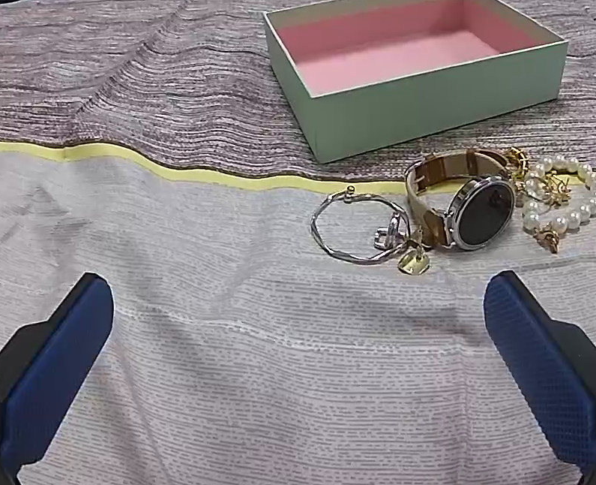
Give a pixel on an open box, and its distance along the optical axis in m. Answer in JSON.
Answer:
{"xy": [417, 103], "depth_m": 0.269}

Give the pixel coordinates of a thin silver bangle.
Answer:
(356, 224)

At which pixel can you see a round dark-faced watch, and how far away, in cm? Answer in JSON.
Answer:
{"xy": [480, 215], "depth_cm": 21.4}

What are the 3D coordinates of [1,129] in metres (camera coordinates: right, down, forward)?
(-0.233, -0.076, 0.300)

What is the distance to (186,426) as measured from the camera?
0.543 ft

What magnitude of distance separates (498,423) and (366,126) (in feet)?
0.610

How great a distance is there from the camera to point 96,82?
349 millimetres

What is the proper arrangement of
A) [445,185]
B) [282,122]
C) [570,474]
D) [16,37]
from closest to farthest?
[570,474]
[445,185]
[282,122]
[16,37]

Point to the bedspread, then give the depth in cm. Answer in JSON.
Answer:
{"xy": [222, 410], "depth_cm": 17.0}

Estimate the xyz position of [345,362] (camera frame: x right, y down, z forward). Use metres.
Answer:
(0.020, 0.050, 0.187)

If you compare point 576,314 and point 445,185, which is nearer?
point 576,314

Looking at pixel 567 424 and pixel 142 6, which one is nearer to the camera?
pixel 567 424

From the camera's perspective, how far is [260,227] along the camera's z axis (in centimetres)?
24.6

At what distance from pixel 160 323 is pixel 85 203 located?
0.106m

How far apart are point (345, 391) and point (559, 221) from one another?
0.461 feet

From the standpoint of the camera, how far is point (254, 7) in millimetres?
460

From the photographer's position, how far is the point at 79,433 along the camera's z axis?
0.158 m

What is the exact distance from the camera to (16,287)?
0.675ft

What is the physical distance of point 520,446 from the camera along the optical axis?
0.150 metres

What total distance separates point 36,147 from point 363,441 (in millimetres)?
284

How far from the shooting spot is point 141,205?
250 mm
